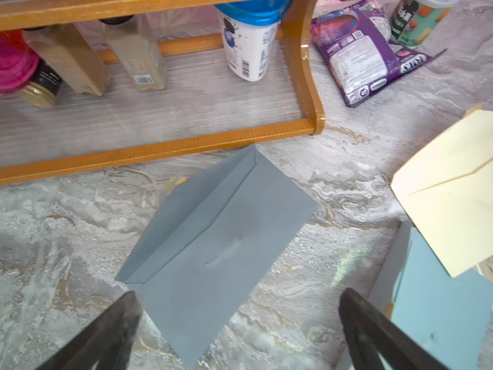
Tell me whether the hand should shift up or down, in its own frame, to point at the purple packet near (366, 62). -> up
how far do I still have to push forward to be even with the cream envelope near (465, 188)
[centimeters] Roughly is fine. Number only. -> 17
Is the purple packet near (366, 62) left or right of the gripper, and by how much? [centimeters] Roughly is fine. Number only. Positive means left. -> -18
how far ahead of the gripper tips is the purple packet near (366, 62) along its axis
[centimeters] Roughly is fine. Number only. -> 27
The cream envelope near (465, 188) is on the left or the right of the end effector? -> right
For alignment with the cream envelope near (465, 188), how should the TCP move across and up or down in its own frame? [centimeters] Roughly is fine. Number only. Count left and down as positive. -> -29, 4
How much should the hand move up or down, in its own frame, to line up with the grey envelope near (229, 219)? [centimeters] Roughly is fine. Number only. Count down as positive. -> 7
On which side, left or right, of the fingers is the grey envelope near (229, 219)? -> left
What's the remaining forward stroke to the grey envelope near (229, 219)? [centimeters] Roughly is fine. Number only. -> 15
